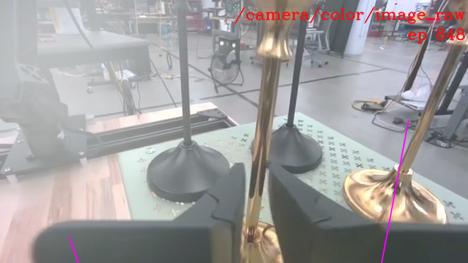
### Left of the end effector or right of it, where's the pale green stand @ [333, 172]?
Right.

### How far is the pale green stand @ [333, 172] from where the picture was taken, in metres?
About 0.206 m.

